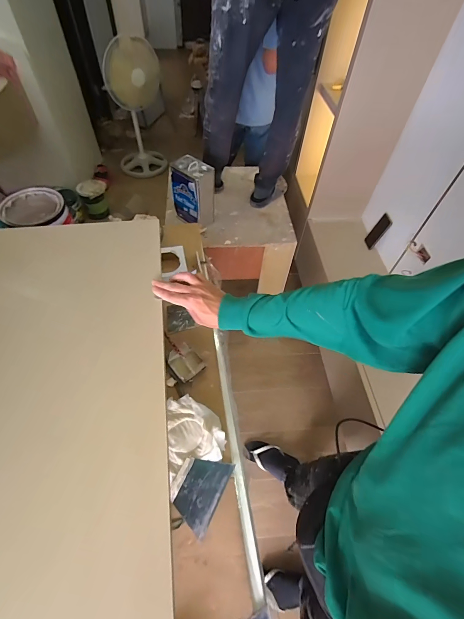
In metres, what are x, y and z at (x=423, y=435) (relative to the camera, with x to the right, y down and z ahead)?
(0.209, 0.137, 0.322)

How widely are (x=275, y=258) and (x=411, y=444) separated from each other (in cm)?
107.0

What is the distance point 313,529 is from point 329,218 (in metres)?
1.435

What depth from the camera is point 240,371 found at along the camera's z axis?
5.008 feet

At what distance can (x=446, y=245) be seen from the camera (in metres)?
1.108

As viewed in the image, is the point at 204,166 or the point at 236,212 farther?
the point at 236,212

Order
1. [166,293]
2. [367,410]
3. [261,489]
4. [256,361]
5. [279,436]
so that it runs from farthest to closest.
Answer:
[256,361], [279,436], [261,489], [367,410], [166,293]

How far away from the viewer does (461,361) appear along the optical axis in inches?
10.90

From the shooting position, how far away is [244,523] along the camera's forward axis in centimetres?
56.6

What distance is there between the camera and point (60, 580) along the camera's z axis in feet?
1.777

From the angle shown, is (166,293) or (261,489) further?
(261,489)

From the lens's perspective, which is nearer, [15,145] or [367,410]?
[367,410]

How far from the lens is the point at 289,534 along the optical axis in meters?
1.166

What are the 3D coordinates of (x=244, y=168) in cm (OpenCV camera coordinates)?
(6.7, -72.8, 156.5)

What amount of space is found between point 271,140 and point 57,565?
1.403m

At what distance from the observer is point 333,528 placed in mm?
496

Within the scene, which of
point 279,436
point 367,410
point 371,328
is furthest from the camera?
point 279,436

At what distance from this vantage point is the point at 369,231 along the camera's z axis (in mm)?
1535

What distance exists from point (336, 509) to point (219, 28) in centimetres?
132.6

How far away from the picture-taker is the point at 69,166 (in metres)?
2.190

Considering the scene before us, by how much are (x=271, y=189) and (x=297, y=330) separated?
3.291 feet

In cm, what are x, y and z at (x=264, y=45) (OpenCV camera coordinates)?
(12.8, -102.7, 118.6)

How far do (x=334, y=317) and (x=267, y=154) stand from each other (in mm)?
980
